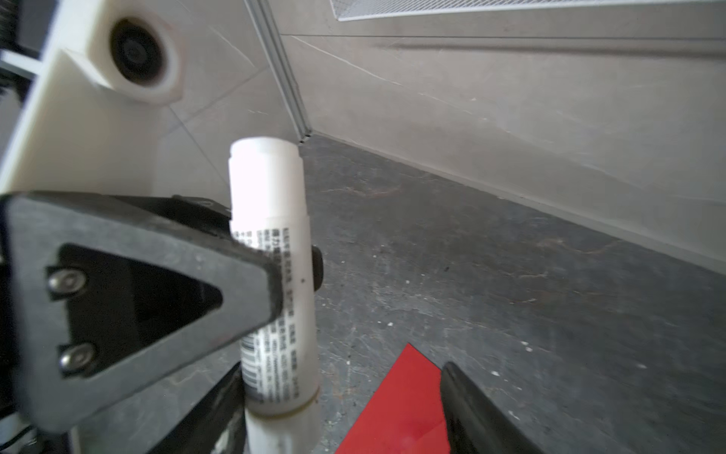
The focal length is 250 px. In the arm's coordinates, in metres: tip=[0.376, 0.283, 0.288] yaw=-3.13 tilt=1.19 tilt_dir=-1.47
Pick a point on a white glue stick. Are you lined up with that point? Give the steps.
White glue stick: at (270, 221)
Going straight down, the gripper lands at: (392, 433)
Offset right in the image ~ -0.011 m
Offset up in the image ~ 0.025 m
Image right, in the arm's axes = (cos(yaw), sin(yaw)) = (cos(-3.13), sin(-3.13)) = (-1.000, -0.012)
Image up, in the arm's axes = (-sin(yaw), cos(yaw)) = (0.012, -1.000)
Move = offset right * image right + offset up * image up = -0.011 * (-1.000, -0.012) + 0.025 * (0.012, -1.000) = (0.011, -0.025) m
New position = tip + move = (0.376, 0.283) + (0.011, -0.025) = (0.387, 0.258) m
Distance to move = sqrt(0.011**2 + (-0.025)**2) = 0.027 m
Lined up (within 0.02 m)? 0.027 >= 0.02, so no
